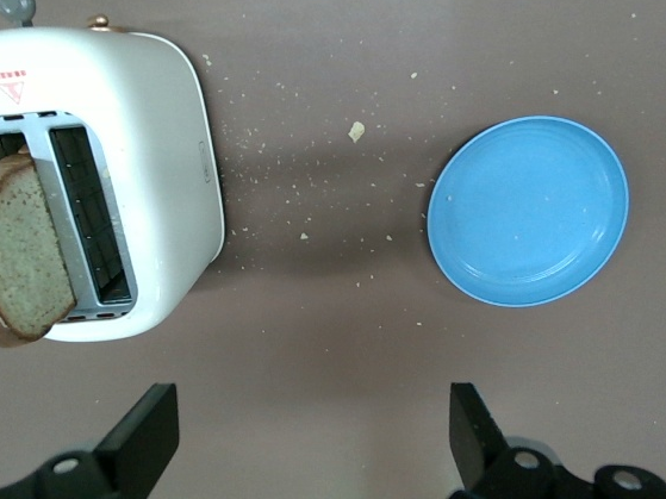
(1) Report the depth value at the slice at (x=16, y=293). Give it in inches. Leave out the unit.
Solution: 10.8
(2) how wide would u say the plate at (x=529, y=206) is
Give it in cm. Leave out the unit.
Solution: 19.8
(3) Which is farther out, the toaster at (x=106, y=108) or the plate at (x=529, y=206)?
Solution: plate
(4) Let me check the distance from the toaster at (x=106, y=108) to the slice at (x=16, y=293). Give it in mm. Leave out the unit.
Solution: 125
